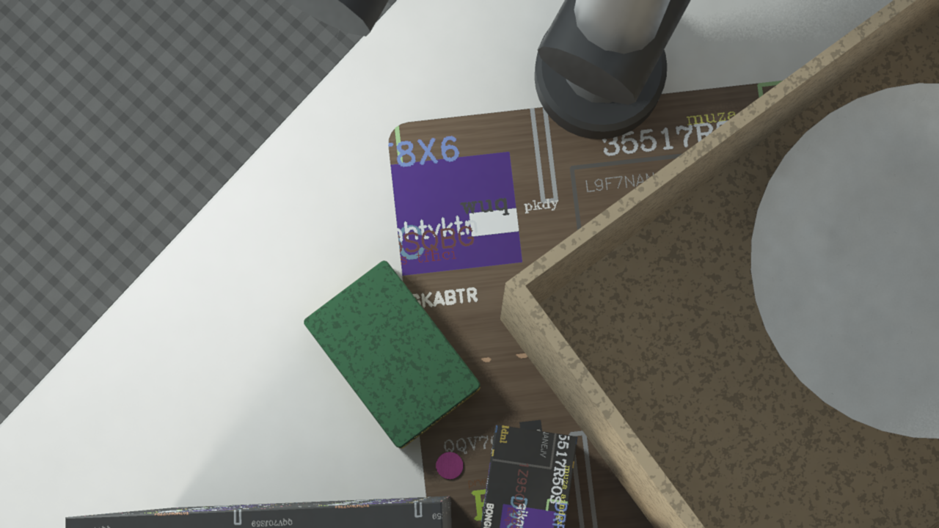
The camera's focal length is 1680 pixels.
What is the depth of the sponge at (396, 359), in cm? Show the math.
Actual size: about 11.1 cm
Endpoints: (343, 289), (441, 419)
Apparent size = sqrt((441 - 343)^2 + (419 - 289)^2) = 163 px
Depth = focal length * actual size / apparent size = 1680 * 11.1 / 163 = 114.4 cm
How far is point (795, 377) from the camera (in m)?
1.175
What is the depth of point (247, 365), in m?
1.181
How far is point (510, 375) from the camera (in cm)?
117.9
